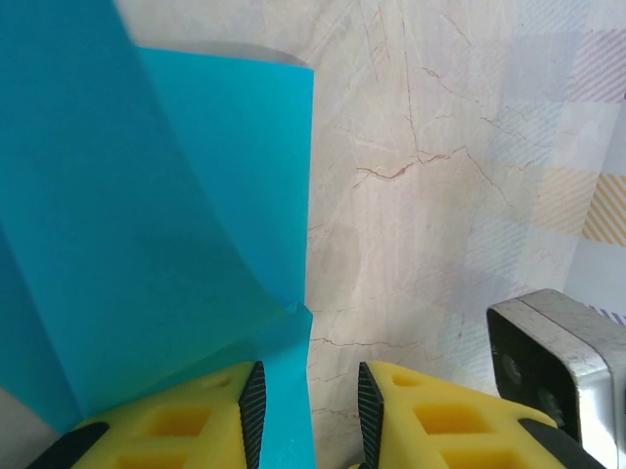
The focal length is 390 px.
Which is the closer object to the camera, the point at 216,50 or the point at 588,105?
the point at 216,50

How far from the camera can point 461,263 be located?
7.20 inches

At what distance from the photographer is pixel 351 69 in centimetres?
9.2

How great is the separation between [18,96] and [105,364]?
0.138 ft

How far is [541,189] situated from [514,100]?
0.357ft

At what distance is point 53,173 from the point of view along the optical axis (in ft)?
0.17

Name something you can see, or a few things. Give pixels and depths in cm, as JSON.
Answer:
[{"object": "teal sheet", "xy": [147, 244], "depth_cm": 6.3}]

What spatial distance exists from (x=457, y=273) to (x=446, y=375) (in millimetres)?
69

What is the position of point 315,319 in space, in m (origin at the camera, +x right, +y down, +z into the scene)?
(0.002, 0.023, 0.108)

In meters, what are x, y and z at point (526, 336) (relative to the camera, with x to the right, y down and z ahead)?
(0.067, 0.031, 0.116)

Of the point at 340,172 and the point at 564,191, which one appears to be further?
the point at 564,191

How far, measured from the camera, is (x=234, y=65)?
0.07 meters

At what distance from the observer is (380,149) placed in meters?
0.11

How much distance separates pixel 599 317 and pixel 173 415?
117mm

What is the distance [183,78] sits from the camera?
0.06 metres

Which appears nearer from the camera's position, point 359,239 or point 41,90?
point 41,90

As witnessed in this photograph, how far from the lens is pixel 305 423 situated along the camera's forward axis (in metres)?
0.11

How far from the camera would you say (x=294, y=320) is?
0.10 m
